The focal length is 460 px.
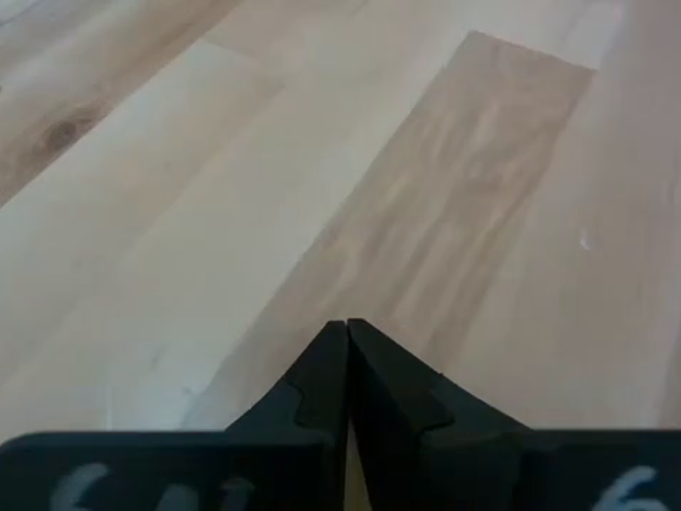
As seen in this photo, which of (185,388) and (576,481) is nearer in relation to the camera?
(576,481)

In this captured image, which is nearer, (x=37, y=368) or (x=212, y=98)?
(x=37, y=368)

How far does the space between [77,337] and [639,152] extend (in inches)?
6.77

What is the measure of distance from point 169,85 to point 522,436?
16.1 cm

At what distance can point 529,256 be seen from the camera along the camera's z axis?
0.424 ft

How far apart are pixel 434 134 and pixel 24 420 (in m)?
0.139

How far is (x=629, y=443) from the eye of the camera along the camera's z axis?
36 mm

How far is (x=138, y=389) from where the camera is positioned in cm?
10.5

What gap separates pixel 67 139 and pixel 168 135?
3.4cm

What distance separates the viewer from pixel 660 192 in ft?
0.468

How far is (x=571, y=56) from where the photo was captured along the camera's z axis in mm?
174

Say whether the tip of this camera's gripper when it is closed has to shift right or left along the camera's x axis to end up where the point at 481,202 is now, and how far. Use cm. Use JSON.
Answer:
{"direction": "right", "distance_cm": 4.0}

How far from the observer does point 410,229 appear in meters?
0.132

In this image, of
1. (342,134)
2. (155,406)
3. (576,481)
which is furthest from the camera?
(342,134)

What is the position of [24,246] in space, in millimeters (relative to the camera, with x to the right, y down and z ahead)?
(-90, -3, 123)

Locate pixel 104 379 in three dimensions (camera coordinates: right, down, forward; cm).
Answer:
(-5.7, 3.0, 10.5)

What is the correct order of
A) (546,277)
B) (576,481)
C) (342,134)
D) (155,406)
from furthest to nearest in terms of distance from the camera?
1. (342,134)
2. (546,277)
3. (155,406)
4. (576,481)

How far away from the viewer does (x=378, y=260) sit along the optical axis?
12.6 centimetres

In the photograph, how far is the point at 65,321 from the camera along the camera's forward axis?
11.2cm

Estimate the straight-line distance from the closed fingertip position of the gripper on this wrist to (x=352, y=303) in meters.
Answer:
0.012

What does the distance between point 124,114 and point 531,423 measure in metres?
0.152

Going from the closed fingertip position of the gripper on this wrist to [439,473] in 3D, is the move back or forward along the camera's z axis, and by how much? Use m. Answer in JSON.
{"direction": "back", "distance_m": 0.057}

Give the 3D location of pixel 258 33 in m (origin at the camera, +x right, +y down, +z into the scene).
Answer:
(-0.032, -0.086, 0.175)

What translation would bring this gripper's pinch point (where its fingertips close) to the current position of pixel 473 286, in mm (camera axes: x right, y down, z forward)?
(34, -12, 14)

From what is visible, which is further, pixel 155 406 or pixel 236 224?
pixel 236 224

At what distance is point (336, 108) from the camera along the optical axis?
0.510 feet

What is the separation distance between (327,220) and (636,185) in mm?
93
